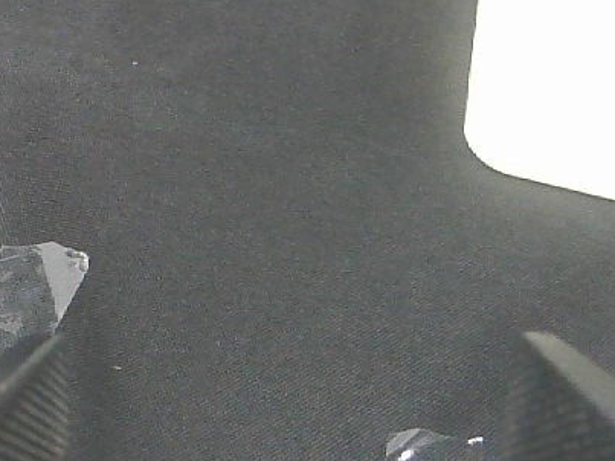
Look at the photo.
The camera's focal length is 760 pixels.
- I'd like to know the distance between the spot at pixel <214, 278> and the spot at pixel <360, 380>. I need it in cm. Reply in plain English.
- My estimate is 9.3 cm.
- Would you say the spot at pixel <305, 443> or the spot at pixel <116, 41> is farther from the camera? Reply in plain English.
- Looks like the spot at pixel <116, 41>.
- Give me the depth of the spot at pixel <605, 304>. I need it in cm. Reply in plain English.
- Close to 42.3 cm.
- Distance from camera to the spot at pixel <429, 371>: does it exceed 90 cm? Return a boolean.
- false
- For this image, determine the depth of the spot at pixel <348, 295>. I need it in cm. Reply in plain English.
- I'd say 40.9 cm.
